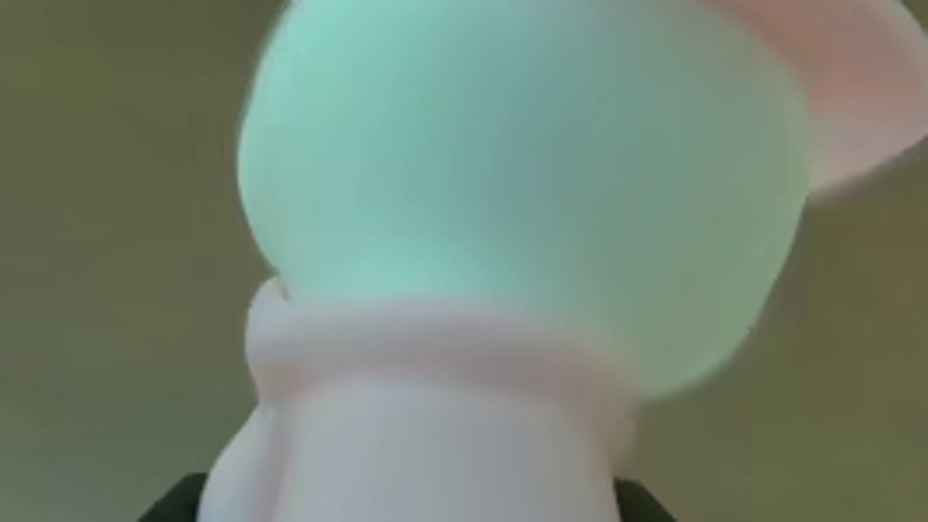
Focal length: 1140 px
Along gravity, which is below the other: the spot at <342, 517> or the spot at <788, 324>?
spot at <788, 324>

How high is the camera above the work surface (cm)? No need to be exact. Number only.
23

